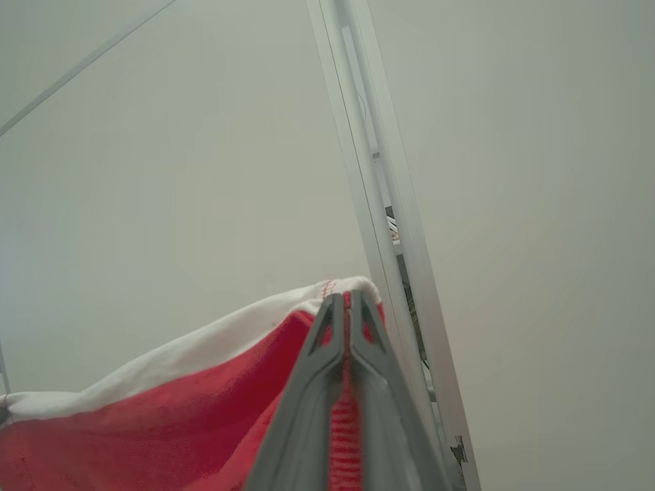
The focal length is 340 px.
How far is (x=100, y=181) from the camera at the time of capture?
0.635m

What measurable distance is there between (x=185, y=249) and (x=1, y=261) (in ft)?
1.847

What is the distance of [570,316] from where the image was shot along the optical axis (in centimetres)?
35.1

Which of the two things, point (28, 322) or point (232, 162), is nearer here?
point (232, 162)

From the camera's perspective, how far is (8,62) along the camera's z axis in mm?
721

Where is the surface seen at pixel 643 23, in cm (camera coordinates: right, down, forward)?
(32.1, -22.7, 31.2)

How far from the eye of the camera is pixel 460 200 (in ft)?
1.299

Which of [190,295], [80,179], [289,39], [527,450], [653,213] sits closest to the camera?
[653,213]

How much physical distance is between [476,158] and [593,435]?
331 millimetres

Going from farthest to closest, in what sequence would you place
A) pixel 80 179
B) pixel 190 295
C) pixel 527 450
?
1. pixel 80 179
2. pixel 190 295
3. pixel 527 450

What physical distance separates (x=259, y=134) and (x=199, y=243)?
20.1 centimetres

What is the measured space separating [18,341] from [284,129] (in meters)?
0.805

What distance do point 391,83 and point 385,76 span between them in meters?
0.013

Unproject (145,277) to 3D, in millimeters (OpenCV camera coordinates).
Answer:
(-318, 57, 604)

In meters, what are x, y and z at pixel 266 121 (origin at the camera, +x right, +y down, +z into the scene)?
(-0.088, -0.180, 0.494)

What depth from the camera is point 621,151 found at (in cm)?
32.7

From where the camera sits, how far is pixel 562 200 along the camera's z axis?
352 millimetres

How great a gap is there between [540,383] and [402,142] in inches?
12.75

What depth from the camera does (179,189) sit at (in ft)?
1.849

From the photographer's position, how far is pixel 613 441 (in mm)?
335

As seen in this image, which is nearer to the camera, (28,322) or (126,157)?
(126,157)

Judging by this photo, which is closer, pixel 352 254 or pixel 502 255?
pixel 502 255

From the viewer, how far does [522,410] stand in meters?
0.373
